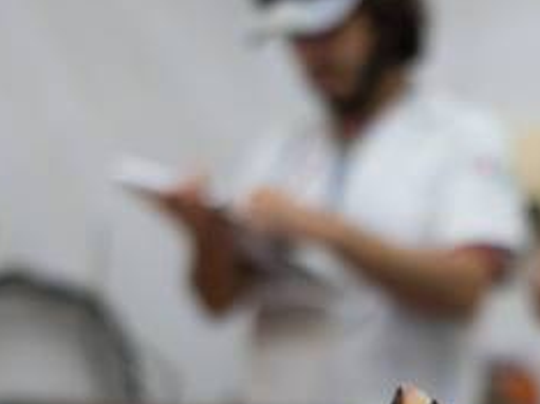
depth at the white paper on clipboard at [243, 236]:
226 cm
